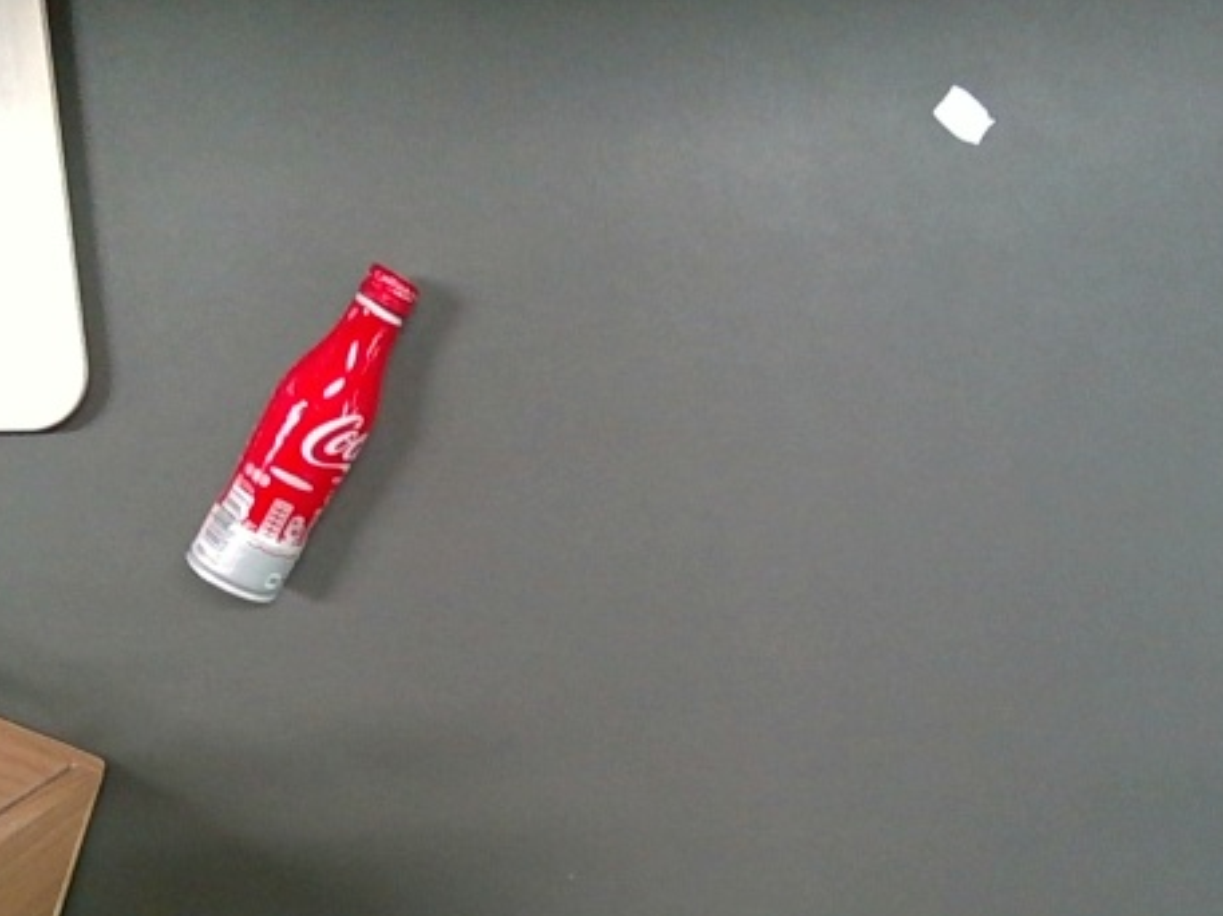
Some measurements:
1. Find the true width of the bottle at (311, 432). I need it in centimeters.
5.1 centimeters
